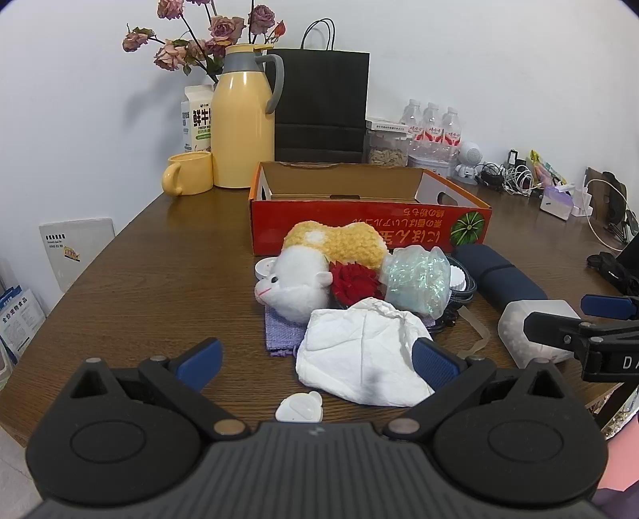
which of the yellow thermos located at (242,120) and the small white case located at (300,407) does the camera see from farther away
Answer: The yellow thermos
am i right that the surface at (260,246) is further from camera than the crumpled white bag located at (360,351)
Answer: Yes
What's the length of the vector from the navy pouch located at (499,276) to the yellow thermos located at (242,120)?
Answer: 52.0cm
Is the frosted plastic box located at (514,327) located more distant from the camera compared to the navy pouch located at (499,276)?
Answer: No
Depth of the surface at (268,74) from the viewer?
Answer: 61.0cm
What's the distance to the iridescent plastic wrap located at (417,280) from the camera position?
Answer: 21.9cm
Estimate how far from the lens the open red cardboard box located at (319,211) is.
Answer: 33.4cm
